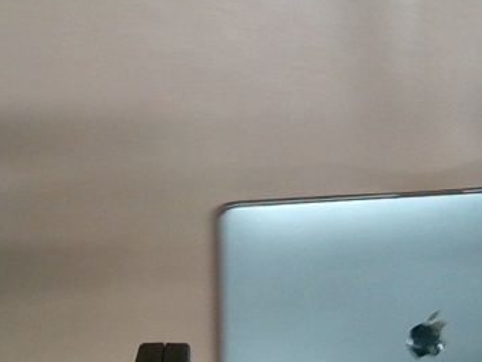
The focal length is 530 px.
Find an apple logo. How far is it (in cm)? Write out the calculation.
Pixel: (423, 342)
Edges: (411, 350), (443, 328)
Size in pixels = √((443 − 411)² + (350 − 328)²) = 39 px
Actual size ≈ 2.9 cm
Distance from the camera = focal length × actual size / size in pixels = 530 × 2.9 / 39 = 39.4 cm
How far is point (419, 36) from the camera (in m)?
0.35
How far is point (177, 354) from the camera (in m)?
0.15
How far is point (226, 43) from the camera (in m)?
0.34
